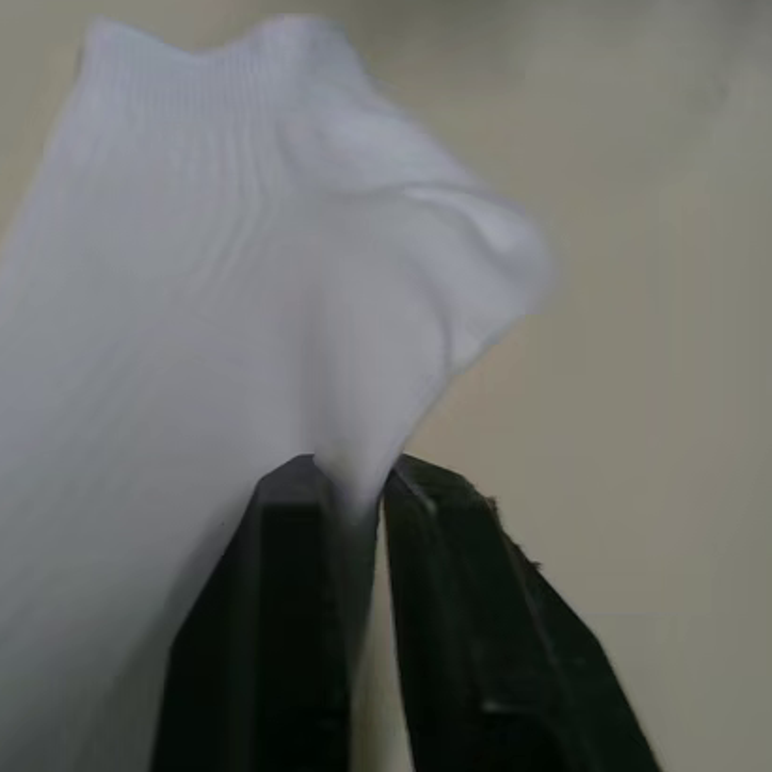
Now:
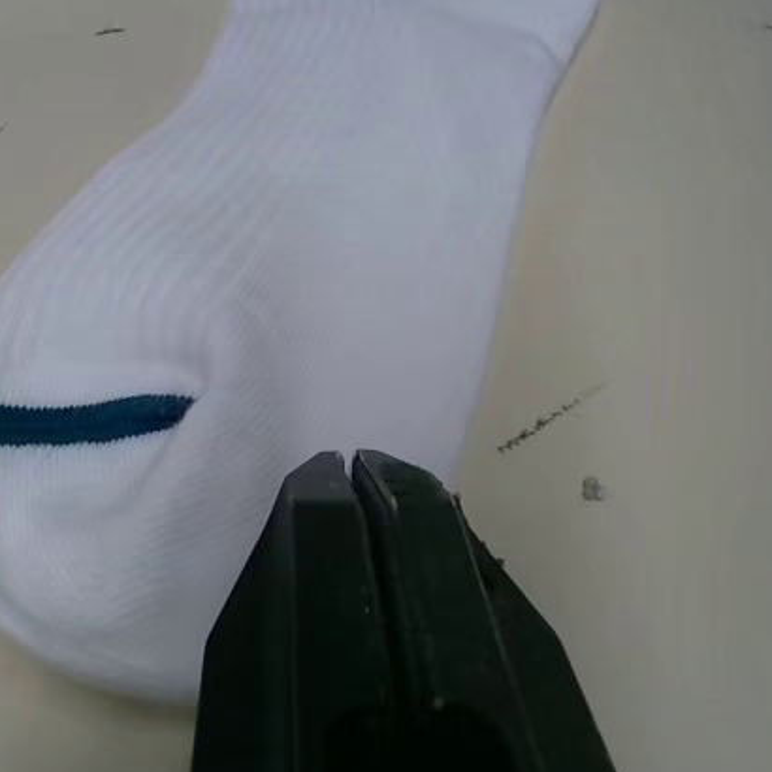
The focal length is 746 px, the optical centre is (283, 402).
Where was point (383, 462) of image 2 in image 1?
on the gripper
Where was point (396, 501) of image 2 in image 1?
on the gripper
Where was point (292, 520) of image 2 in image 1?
on the gripper
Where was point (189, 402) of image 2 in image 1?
out of view
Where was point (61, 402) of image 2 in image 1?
out of view
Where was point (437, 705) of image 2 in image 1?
on the gripper
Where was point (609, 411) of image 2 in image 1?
out of view
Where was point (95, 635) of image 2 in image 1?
out of view
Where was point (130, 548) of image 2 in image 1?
out of view
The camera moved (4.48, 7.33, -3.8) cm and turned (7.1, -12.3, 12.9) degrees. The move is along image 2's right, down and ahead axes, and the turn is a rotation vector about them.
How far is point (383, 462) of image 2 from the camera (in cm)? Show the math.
In image 1: it moves with the camera, so can't triangulate
Depth ≈ 9.2 cm
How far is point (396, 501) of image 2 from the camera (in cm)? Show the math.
In image 1: it moves with the camera, so can't triangulate
Depth ≈ 7.7 cm
